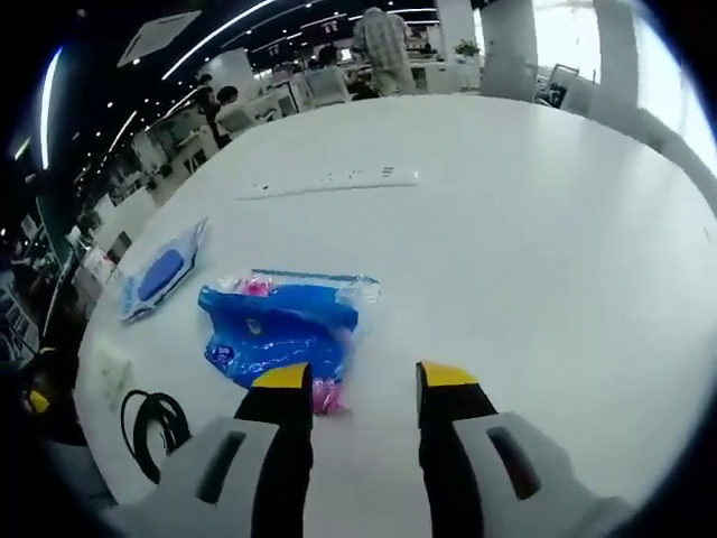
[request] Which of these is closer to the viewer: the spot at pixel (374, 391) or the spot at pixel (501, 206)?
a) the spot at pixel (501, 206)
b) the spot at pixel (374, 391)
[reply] b) the spot at pixel (374, 391)
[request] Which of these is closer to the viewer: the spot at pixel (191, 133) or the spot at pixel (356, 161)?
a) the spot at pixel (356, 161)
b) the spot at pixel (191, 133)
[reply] a) the spot at pixel (356, 161)
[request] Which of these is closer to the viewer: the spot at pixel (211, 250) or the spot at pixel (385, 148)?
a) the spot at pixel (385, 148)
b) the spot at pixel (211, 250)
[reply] b) the spot at pixel (211, 250)
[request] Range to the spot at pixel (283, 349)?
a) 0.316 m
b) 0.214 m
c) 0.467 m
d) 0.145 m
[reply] d) 0.145 m
